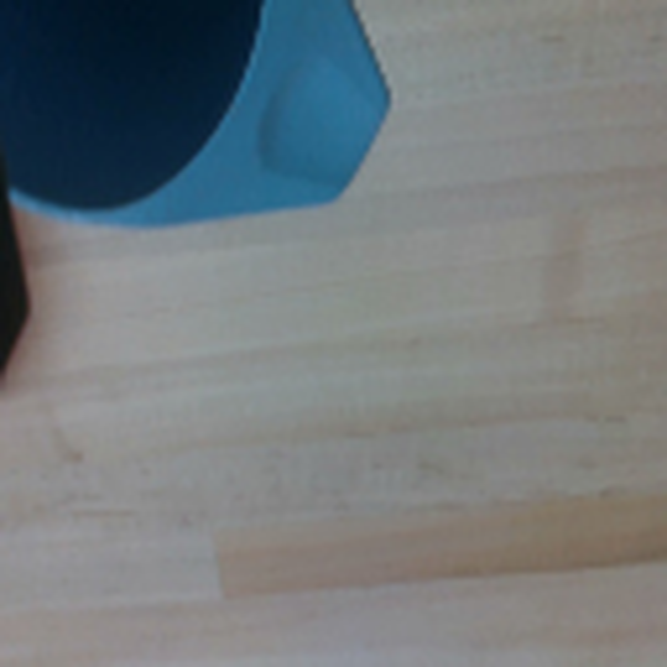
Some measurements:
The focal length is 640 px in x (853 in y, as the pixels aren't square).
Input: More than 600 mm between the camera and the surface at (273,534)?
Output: No
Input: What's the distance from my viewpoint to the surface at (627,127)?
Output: ~218 mm
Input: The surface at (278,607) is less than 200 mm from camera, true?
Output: No
